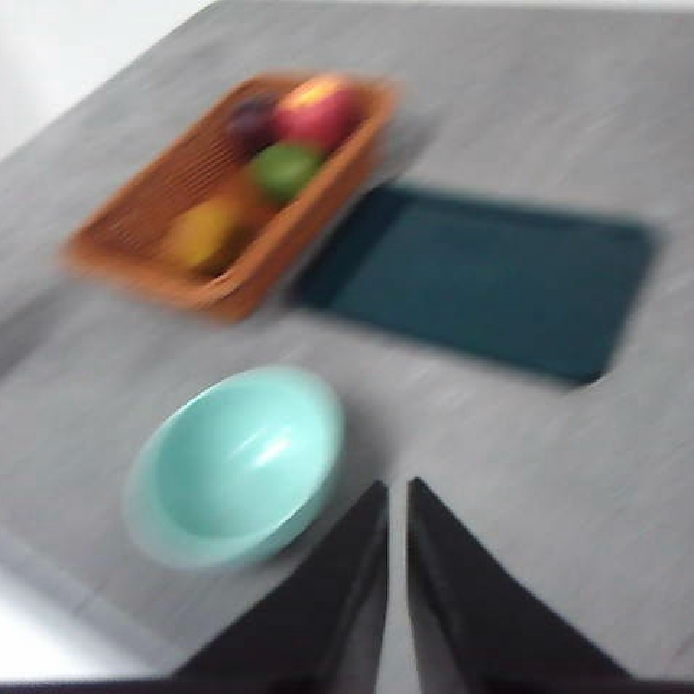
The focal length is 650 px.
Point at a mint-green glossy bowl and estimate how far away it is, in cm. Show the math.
Location: (233, 476)
Edge pixels: (142, 547), (336, 396)
Size in pixels = √((336 − 142)² + (547 − 396)²) = 246 px
Actual size ≈ 16.3 cm
Depth = focal length × actual size / size in pixels = 650 × 16.3 / 246 = 43.1 cm
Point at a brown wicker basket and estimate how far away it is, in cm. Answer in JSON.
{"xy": [114, 246], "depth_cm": 59.6}
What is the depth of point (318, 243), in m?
0.598
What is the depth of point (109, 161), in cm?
77.0
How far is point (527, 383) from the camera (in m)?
0.454
